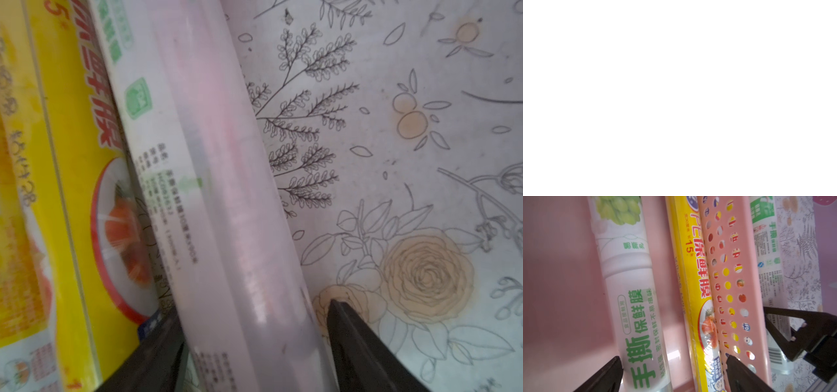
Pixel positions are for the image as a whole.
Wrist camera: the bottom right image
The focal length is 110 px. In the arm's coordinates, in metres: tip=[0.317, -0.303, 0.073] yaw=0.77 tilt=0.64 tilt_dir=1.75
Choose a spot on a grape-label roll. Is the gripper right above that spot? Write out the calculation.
Grape-label roll: at (628, 280)
Spot straight below the gripper: (659, 338)
Gap right in the picture ≈ -0.039 m
Gap up in the picture ≈ 0.062 m
Picture right, in the arm's axes = (cos(yaw), sin(yaw)) = (cos(0.77), sin(0.77)) = (0.718, 0.696)
Picture up, in the arm's axes = (-sin(yaw), cos(yaw)) = (-0.696, 0.718)
Move = gap right × picture right + gap up × picture up = -0.039 × (0.718, 0.696) + 0.062 × (-0.696, 0.718) = (-0.071, 0.017) m
Goal = tip + move = (0.317, -0.303) + (-0.071, 0.017) = (0.246, -0.286) m
Distance to move = √((-0.071)² + 0.017²) = 0.073 m
Lined up (within 0.02 m)? 0.073 ≥ 0.02, so no
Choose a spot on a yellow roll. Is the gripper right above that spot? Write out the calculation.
Yellow roll: at (693, 264)
Spot straight below the gripper: (659, 338)
Gap right in the picture ≈ 0.029 m
Gap up in the picture ≈ 0.087 m
Picture right, in the arm's axes = (cos(yaw), sin(yaw)) = (cos(0.77), sin(0.77)) = (0.718, 0.696)
Picture up, in the arm's axes = (-sin(yaw), cos(yaw)) = (-0.696, 0.718)
Move = gap right × picture right + gap up × picture up = 0.029 × (0.718, 0.696) + 0.087 × (-0.696, 0.718) = (-0.040, 0.083) m
Goal = tip + move = (0.317, -0.303) + (-0.040, 0.083) = (0.277, -0.220) m
Distance to move = √((-0.040)² + 0.083²) = 0.092 m
Lined up (within 0.02 m)? 0.092 ≥ 0.02, so no
